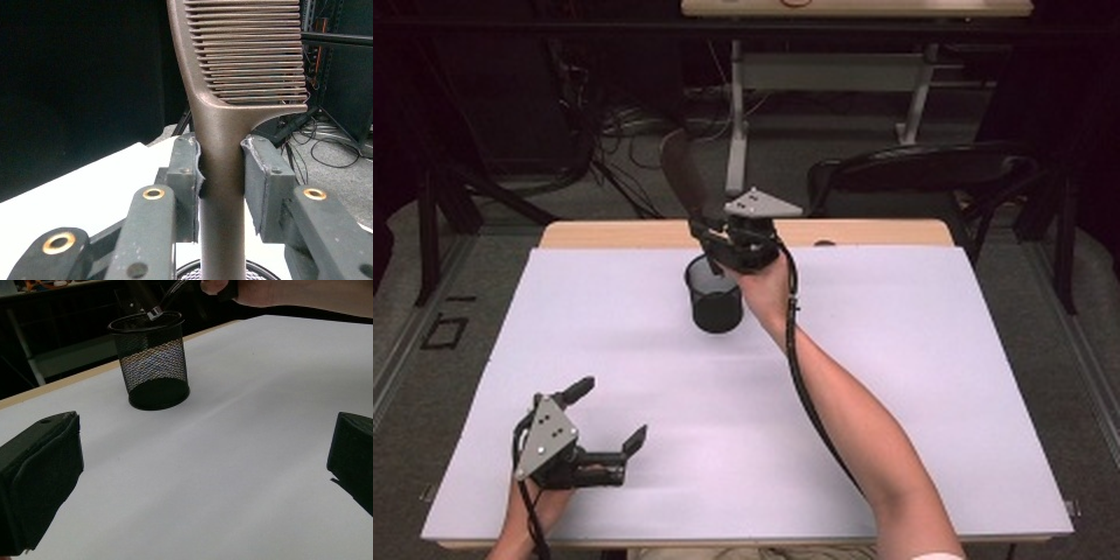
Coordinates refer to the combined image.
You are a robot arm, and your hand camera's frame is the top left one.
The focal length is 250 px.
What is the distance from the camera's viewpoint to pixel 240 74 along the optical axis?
0.310 feet

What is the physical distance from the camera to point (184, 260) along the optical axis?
268 millimetres

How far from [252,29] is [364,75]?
152.5 centimetres

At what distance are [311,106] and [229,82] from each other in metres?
1.947

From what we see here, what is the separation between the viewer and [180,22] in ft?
0.304

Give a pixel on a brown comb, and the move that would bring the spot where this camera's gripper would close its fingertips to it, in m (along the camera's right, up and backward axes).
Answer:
[226,105], offset (0.001, 0.021, 0.018)

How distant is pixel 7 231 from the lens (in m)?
0.321

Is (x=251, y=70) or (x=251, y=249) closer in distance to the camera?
(x=251, y=70)

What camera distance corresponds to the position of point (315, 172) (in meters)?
1.379

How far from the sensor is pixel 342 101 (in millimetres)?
1508

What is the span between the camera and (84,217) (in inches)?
13.06

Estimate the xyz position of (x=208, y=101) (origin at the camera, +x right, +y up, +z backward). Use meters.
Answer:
(0.008, 0.014, -0.094)

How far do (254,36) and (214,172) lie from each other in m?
0.053

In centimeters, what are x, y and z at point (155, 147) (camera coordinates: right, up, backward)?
(-6.0, -1.5, -50.4)

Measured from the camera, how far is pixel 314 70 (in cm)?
170.5

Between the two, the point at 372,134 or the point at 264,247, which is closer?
the point at 264,247

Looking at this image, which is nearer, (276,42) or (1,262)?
(276,42)

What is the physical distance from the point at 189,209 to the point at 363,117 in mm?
1554
